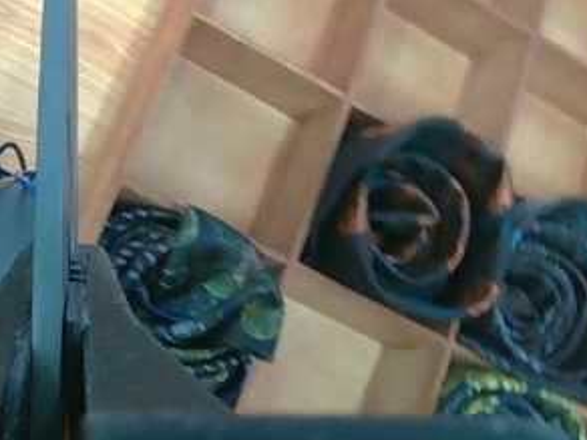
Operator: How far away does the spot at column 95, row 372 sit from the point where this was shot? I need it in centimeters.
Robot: roughly 8.7 centimeters
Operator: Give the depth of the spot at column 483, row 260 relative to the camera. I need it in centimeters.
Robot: roughly 40.8 centimeters
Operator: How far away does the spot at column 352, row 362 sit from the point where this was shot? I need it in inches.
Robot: roughly 17.4 inches
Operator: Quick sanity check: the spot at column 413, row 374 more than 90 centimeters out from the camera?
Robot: no
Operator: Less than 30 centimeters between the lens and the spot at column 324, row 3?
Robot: no
